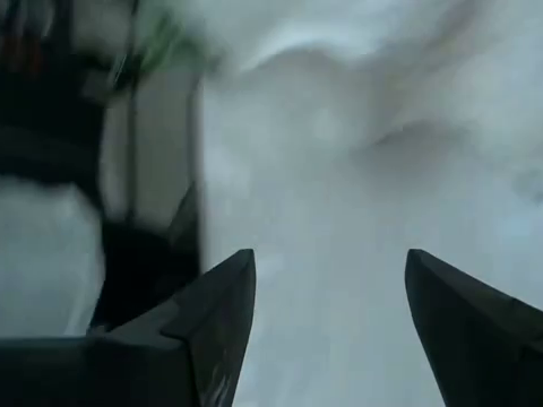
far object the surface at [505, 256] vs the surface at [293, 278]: The surface at [293, 278].
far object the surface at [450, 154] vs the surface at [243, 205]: The surface at [243, 205].
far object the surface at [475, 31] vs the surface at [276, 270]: The surface at [276, 270].
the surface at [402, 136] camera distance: 44.8 cm.
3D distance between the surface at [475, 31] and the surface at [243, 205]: 39.7 cm.
